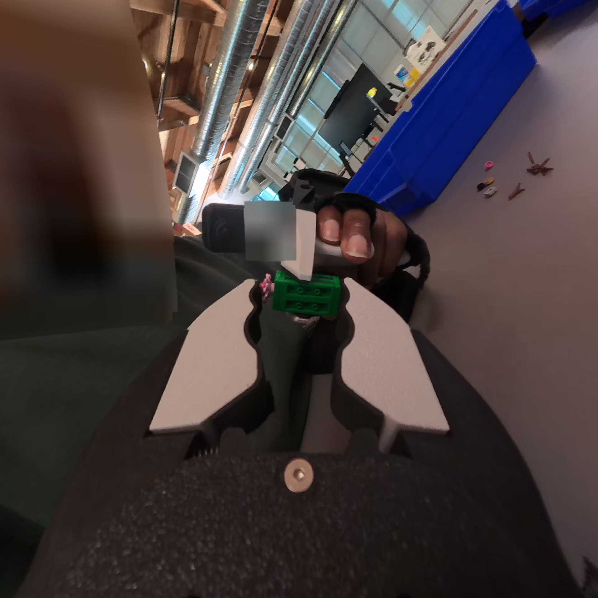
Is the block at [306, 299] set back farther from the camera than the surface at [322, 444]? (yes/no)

no

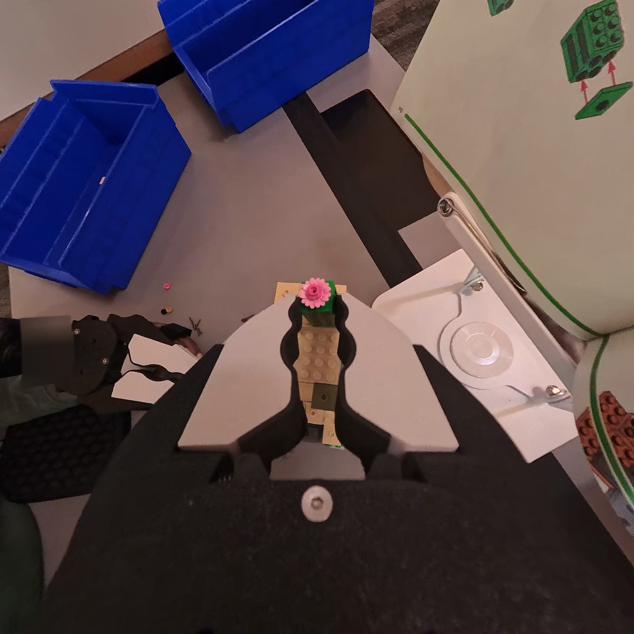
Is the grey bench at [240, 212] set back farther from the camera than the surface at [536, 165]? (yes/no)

yes

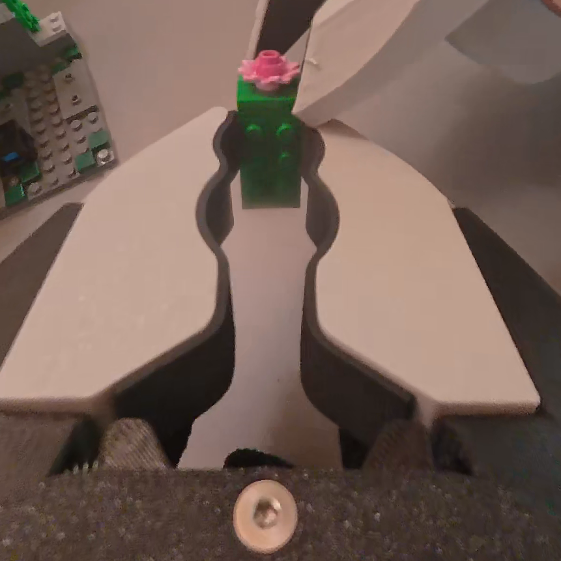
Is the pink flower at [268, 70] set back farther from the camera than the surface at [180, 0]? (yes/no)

no

